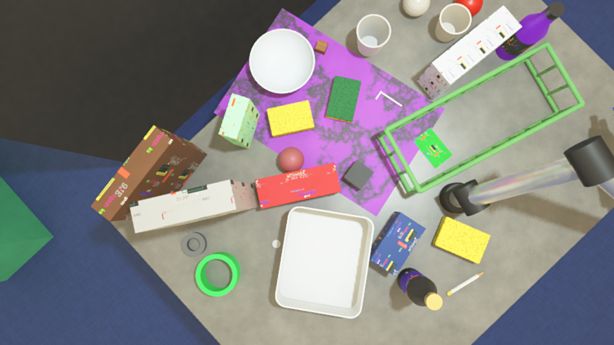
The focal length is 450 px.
<question>Distance from camera to point [354, 172]: does it exceed 60 cm? Write 1 for yes and 0 for no.</question>
<answer>1</answer>
<question>How far are the box located at [297, 185] and the ball located at [291, 159] from each other?</question>
<answer>roughly 6.2 cm</answer>
<question>Straight-line distance, the bottle located at [530, 31] to point [126, 150]?</question>
<answer>roughly 128.6 cm</answer>
<question>Please determine how far apart point [322, 295] and point [208, 277] are.</question>
<answer>roughly 27.9 cm</answer>
<question>Which one is closer to the lens, point [126, 150] or the box located at [297, 185], in this image?</question>
<answer>the box located at [297, 185]</answer>
<question>What's the camera's distance to point [220, 257]?</question>
<answer>roughly 104.6 cm</answer>
<question>In this picture, how far from the camera is the bottle located at [530, 31]?</question>
<answer>roughly 95.4 cm</answer>
<question>point [187, 133] or the ball located at [291, 159] nearer to camera</question>
<answer>the ball located at [291, 159]</answer>
